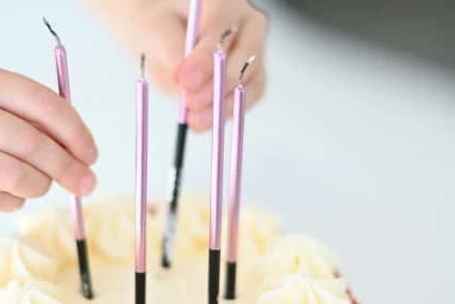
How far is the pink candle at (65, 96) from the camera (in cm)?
57.0
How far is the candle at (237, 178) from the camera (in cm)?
55.6
